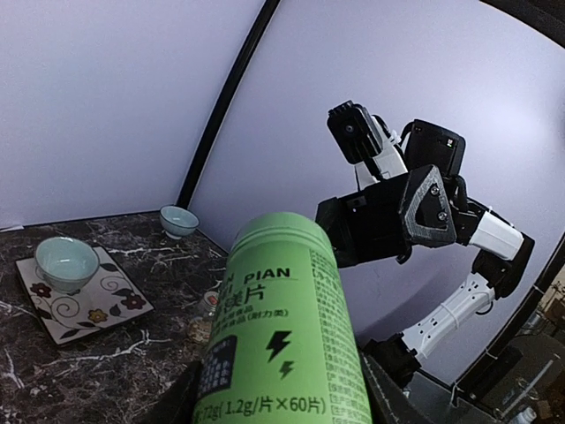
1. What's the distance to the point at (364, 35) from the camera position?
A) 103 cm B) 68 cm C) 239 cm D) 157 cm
B) 68 cm
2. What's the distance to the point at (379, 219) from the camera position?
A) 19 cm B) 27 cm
B) 27 cm
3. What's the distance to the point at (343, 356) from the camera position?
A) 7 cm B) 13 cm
A) 7 cm
